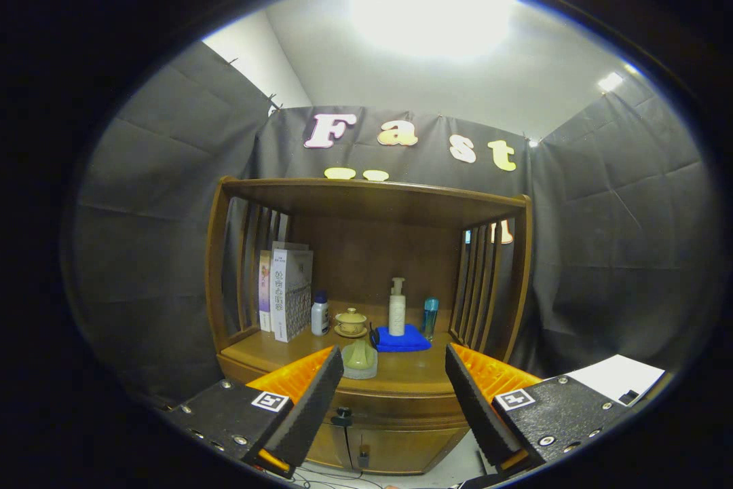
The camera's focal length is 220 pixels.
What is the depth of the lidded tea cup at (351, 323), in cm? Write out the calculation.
Real span: about 8.5 cm
Edge pixels: (334, 323), (368, 323)
Span in the image = 368 - 334 = 34 px
Depth = focal length * real span / span in the image = 220 * 8.5 / 34 = 55.0 cm
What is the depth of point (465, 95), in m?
1.642
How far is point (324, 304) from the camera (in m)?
0.523
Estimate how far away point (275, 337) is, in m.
0.438
